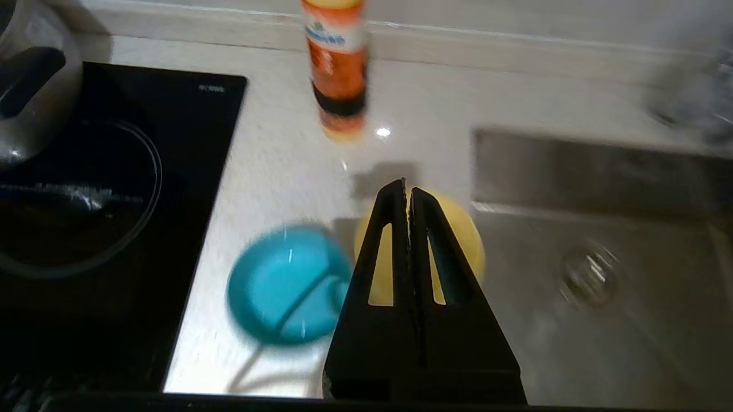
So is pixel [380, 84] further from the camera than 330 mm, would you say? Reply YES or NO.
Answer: YES
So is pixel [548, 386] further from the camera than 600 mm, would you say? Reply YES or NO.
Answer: NO
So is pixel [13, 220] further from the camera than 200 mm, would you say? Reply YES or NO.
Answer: YES
